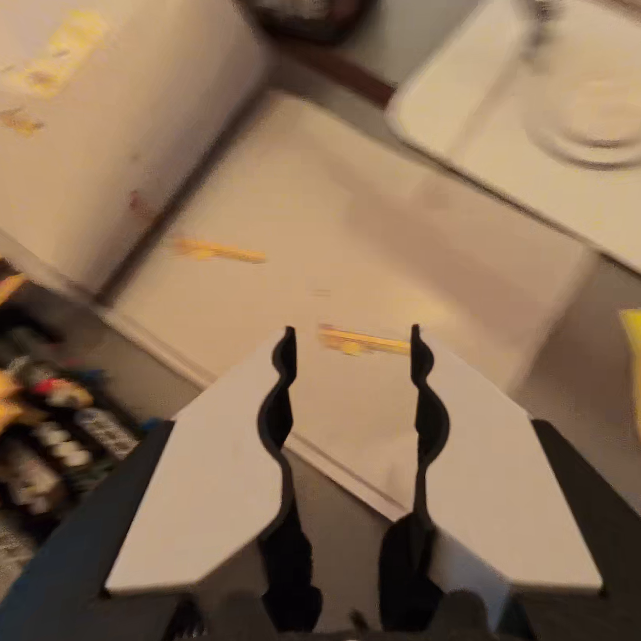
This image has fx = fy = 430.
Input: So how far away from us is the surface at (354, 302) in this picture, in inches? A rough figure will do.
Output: Looks like 10 in.
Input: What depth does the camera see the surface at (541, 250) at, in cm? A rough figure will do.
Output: Roughly 25 cm from the viewpoint.
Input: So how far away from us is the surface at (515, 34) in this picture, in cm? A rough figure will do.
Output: Depth: 31 cm.
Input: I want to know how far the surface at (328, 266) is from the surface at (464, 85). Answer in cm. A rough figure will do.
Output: Roughly 16 cm in a straight line.
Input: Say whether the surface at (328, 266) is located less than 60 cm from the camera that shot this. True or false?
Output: True
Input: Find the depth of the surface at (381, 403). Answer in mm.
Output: The depth is 227 mm.
